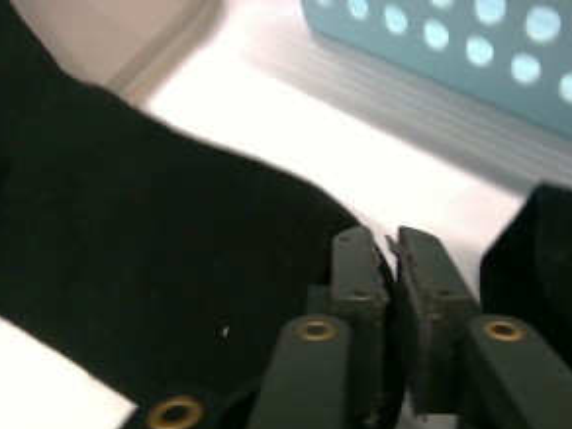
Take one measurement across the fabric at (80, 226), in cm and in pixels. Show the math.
Physical span ≈ 7.7 cm
Opposite edges: (21, 325), (145, 119)
Span in the image = √((145 - 21)² + (325 - 119)²) = 240 px
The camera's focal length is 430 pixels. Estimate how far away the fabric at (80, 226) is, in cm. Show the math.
Distance = focal length · physical span / span in the image = 430 · 7.7 / 240 = 13.8 cm
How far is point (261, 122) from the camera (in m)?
0.153
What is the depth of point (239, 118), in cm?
15.5
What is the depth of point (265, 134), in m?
0.151
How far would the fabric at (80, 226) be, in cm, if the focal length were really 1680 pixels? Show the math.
Distance = focal length · physical span / span in the image = 1680 · 7.7 / 240 = 53.9 cm
